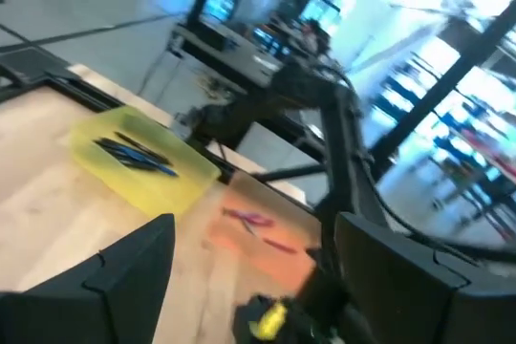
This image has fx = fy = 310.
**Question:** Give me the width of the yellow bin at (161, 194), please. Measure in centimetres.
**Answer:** About 26.1 cm.

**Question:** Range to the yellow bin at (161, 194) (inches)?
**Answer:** It's roughly 23.8 in from the lens.

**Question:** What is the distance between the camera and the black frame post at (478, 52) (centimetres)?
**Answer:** Roughly 54.6 cm from the viewpoint.

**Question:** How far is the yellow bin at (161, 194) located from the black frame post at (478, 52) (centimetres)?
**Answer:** approx 63.4 cm

